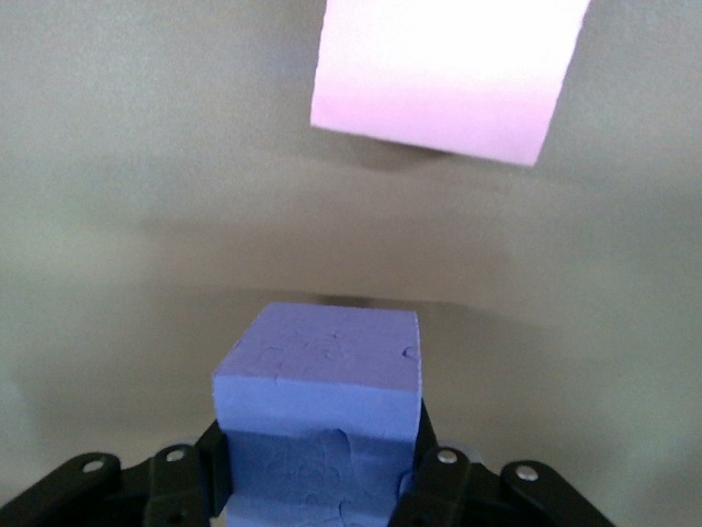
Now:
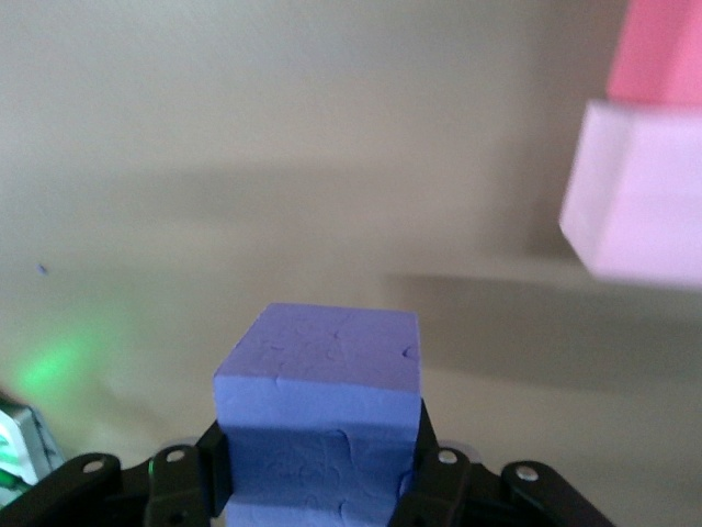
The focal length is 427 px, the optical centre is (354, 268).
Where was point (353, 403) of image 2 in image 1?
moved
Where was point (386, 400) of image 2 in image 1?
moved
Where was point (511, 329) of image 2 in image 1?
[287, 251]
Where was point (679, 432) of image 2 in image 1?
[481, 386]
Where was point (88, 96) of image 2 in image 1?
out of view
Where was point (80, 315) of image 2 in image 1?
out of view
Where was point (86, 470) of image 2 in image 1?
on the gripper
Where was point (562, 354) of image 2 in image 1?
[349, 286]
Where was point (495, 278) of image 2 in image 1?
[260, 177]
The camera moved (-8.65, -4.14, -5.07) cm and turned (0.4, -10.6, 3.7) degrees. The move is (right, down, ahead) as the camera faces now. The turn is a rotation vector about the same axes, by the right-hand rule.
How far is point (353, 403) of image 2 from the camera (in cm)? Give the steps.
Match in image 1: it moved, so can't triangulate
Depth by eye ≈ 11.5 cm
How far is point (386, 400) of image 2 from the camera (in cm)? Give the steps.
Match in image 1: it moved, so can't triangulate
Depth by eye ≈ 11.4 cm
